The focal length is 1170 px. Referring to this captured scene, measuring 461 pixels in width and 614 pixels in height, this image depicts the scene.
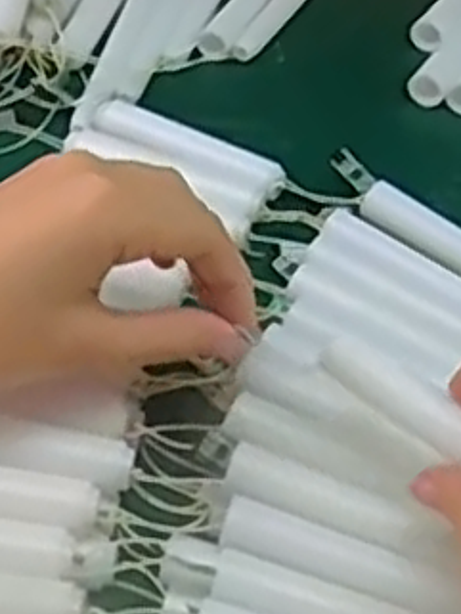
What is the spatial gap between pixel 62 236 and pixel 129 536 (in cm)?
10.1

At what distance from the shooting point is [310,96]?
55.3cm

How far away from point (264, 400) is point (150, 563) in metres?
0.066

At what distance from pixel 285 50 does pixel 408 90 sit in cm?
6.5

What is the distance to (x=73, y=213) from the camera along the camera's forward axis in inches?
13.32

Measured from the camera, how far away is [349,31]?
0.585 metres

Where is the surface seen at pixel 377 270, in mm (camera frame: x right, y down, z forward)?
(57, -15, 466)

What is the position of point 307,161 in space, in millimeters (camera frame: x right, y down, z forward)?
(34, -65, 527)

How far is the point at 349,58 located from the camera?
1.869 ft

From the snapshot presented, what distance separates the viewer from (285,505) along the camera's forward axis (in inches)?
14.79

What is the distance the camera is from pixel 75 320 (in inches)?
13.78

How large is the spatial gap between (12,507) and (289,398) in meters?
0.099

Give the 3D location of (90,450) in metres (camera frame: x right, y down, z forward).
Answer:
(-0.045, 0.046, 0.379)

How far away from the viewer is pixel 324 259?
46.3 centimetres

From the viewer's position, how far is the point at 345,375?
36.5cm

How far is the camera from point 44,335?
0.348 meters
